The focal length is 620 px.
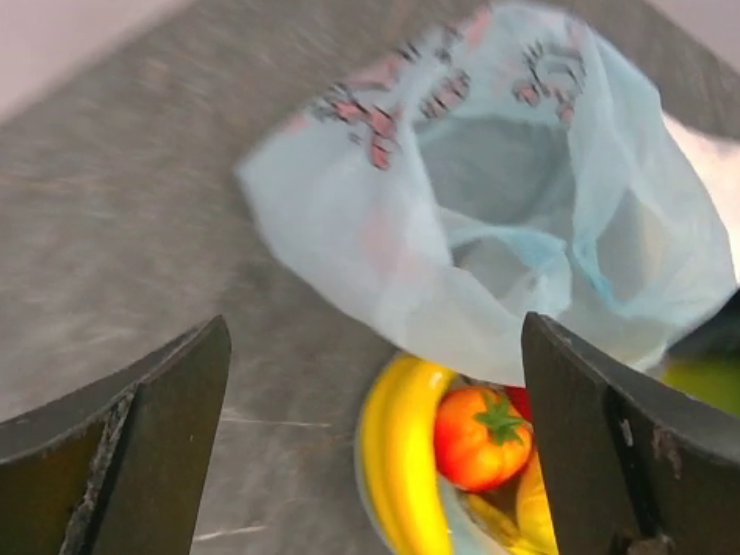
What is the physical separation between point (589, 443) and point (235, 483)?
417mm

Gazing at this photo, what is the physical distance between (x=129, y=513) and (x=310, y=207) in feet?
1.211

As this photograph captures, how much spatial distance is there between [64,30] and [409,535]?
50.3 centimetres

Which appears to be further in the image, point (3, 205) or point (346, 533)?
point (3, 205)

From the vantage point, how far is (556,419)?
0.121m

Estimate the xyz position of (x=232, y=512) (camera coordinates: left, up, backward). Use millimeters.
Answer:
(103, -176, -467)

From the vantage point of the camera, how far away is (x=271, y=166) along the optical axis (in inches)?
19.71

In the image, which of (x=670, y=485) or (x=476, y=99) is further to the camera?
(x=476, y=99)

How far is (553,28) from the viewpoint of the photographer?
0.493 metres

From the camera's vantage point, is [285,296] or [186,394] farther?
[285,296]

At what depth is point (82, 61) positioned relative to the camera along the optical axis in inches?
22.33

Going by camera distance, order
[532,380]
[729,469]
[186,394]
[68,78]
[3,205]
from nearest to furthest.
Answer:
[729,469] < [186,394] < [532,380] < [3,205] < [68,78]

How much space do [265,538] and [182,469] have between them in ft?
1.267

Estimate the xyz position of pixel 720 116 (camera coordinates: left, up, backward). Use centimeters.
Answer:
(-39.2, 18.0, -66.7)

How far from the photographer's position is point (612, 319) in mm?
477

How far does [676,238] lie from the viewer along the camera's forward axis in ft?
1.466

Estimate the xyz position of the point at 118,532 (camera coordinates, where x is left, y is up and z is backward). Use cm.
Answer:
(3.6, -3.6, -8.8)

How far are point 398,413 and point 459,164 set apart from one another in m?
0.260

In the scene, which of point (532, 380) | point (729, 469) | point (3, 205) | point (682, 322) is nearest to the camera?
point (729, 469)

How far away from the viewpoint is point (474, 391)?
0.452m

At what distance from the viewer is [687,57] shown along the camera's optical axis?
689 millimetres

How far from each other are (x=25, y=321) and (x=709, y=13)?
31.10 inches

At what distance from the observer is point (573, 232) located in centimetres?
52.3
